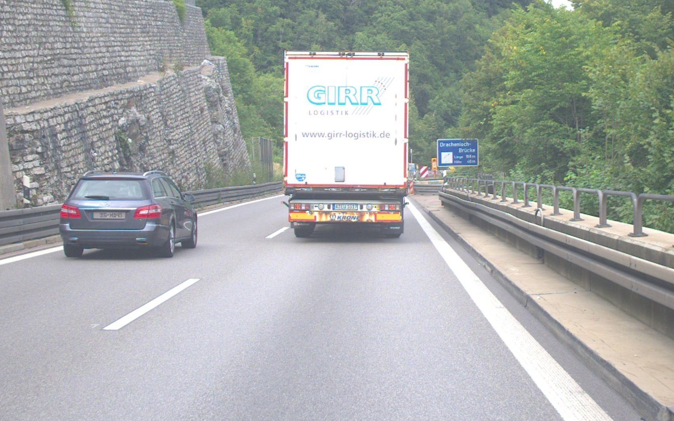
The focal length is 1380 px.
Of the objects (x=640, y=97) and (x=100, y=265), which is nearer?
(x=100, y=265)

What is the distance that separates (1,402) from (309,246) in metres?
17.6

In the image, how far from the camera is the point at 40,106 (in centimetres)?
3211

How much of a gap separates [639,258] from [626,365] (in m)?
2.13

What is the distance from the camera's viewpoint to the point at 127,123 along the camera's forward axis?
136ft

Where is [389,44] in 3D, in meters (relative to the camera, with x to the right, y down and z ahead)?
(1.04, -3.26, 27.31)

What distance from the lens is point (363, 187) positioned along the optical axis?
27443mm

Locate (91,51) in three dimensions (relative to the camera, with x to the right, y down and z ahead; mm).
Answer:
(-7521, -4847, 42325)

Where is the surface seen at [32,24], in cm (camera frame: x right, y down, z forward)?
(-781, -474, 3544)

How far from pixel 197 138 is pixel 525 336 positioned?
44.0 metres

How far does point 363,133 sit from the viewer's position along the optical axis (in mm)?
27403

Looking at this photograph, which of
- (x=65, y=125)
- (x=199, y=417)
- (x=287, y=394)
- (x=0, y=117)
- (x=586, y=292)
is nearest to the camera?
(x=199, y=417)

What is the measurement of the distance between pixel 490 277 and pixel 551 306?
509 cm

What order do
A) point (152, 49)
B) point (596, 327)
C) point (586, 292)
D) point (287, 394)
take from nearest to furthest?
point (287, 394) < point (596, 327) < point (586, 292) < point (152, 49)

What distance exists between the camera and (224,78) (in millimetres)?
73652

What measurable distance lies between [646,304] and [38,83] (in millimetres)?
24808

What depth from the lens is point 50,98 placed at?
3547 centimetres

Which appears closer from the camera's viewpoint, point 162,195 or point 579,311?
point 579,311

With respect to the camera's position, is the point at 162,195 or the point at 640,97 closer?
the point at 162,195

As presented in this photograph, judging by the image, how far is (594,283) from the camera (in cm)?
1583

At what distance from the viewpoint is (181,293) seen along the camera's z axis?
16716 millimetres

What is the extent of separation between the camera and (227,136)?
7074 centimetres

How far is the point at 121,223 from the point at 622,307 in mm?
10211
